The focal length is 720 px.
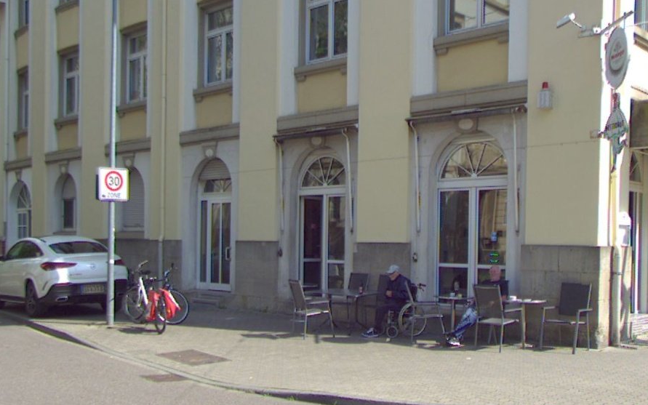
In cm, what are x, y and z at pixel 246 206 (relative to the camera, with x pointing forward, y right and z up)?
(1677, -181, -8)

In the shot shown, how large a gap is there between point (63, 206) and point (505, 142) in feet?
51.6

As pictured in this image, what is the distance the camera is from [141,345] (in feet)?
38.2

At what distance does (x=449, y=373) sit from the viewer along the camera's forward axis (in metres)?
8.96

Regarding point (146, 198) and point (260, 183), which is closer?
point (260, 183)

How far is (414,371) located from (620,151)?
16.8 feet

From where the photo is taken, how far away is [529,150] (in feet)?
40.2

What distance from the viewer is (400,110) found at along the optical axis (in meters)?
14.0

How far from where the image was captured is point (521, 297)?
446 inches

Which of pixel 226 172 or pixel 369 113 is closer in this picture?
pixel 369 113

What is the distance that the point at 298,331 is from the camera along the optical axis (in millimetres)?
12874

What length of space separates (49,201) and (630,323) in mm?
17966

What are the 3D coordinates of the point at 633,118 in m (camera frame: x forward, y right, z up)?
(12.25, 5.12, 1.32)

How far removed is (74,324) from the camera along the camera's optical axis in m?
13.7

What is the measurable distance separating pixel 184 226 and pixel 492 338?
371 inches

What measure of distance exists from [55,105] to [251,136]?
31.5 feet

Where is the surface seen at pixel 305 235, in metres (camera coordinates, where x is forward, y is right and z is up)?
(19.52, -0.51, -0.87)

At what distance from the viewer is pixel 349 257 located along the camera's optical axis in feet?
48.4

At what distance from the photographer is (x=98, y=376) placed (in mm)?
8911

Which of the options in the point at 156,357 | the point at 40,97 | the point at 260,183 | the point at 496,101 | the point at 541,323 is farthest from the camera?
the point at 40,97

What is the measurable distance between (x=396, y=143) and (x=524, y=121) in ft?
8.44

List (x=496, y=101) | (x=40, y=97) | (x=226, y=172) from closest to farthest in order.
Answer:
(x=496, y=101) → (x=226, y=172) → (x=40, y=97)

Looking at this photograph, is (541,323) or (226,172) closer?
(541,323)
